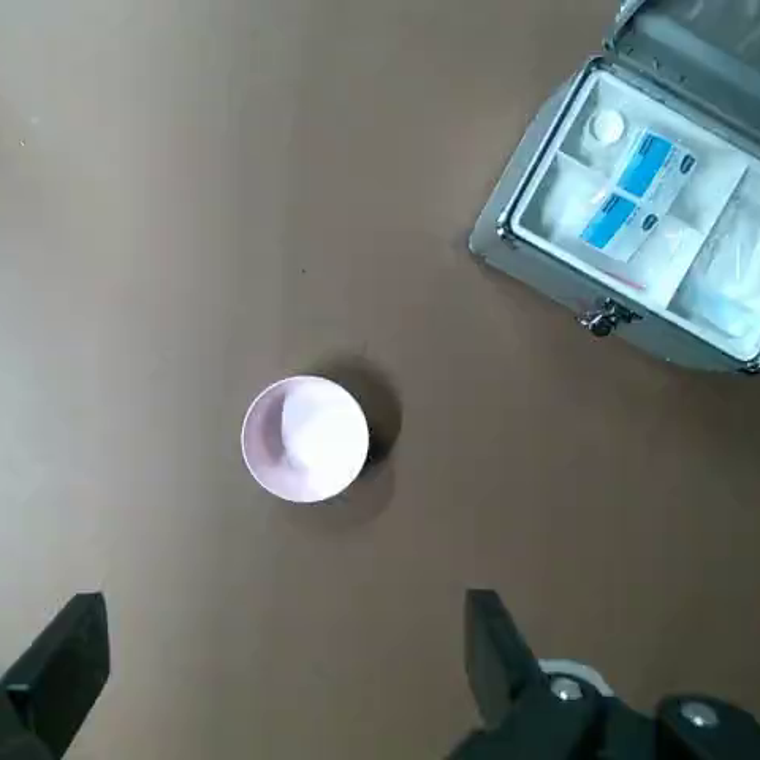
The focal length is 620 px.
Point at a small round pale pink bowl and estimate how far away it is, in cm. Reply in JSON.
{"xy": [300, 482], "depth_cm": 60.2}
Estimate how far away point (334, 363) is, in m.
0.608
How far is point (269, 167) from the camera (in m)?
0.590
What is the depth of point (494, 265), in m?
0.586
